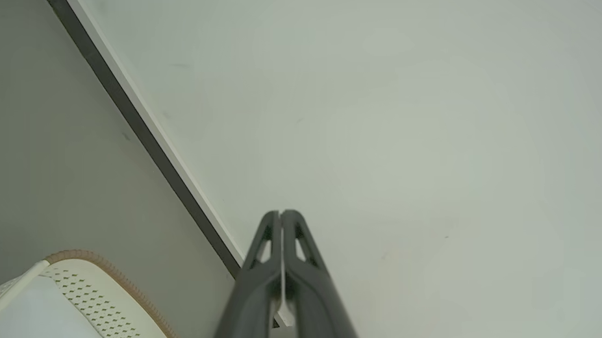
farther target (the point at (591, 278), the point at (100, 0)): The point at (591, 278).
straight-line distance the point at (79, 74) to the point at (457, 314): 1116 millimeters.
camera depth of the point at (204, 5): 604 millimeters.
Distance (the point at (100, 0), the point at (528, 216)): 1021 millimeters.
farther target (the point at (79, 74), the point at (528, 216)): The point at (528, 216).
